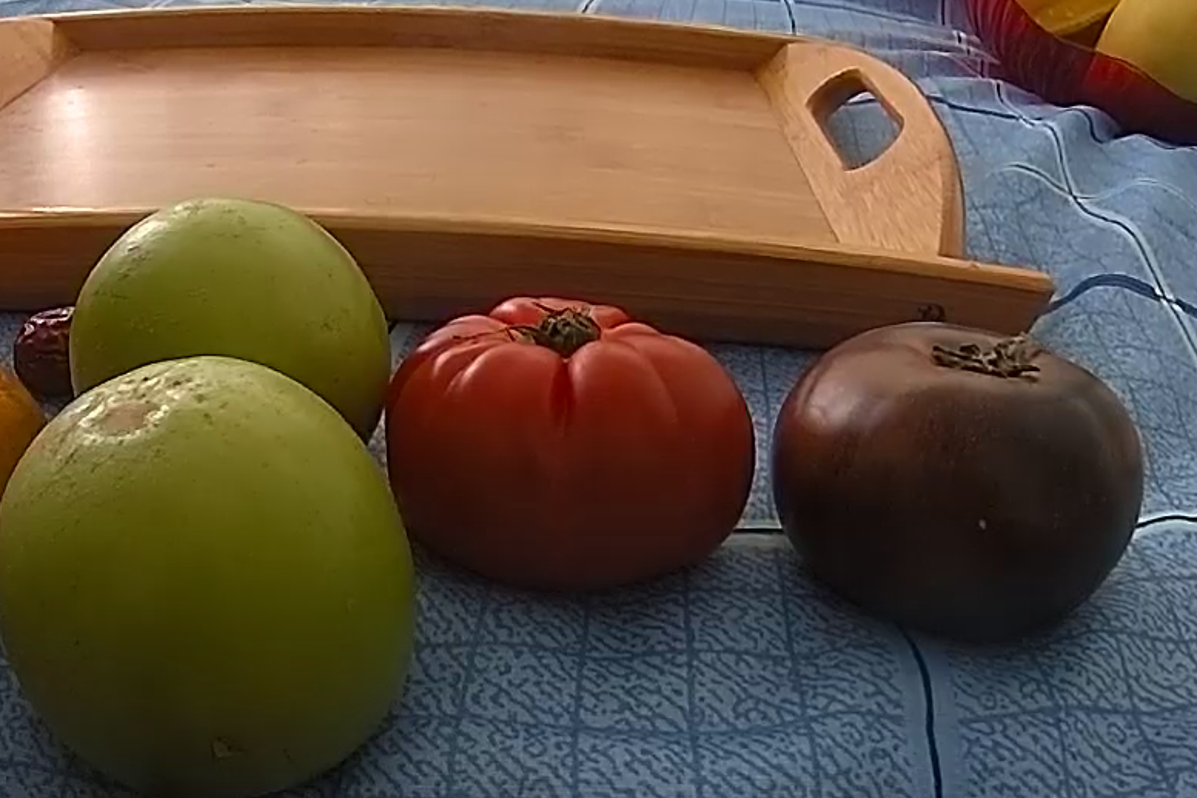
Question: Supposing the image were spun a quarter turn twice, would the red tomato near <572, 445> lie to the right or left of the dark tomato near <960, 476>?
Answer: right

Question: If this photo were rotated 90 degrees clockwise, would the red tomato near <572, 445> end up below or above the dark tomato near <960, 476>?
Answer: above

